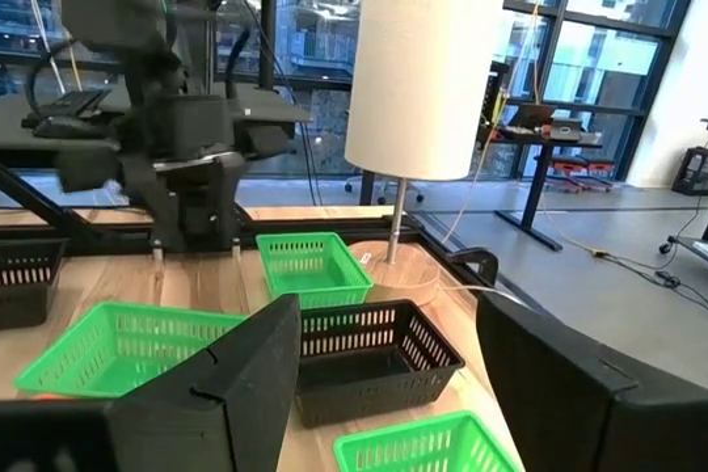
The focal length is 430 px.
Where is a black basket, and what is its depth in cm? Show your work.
Location: (380, 361)
Opposite edges: (367, 305), (385, 412)
Span in the image = sqrt((385 - 367)^2 + (412 - 305)^2) = 109 px
True span ≈ 11.0 cm
Distance = focal length * true span / span in the image = 430 * 11.0 / 109 = 43.4 cm
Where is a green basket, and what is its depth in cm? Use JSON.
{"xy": [314, 269], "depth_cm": 59.6}
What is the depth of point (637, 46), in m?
4.189
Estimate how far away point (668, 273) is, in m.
2.800
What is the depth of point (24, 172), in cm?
82.1
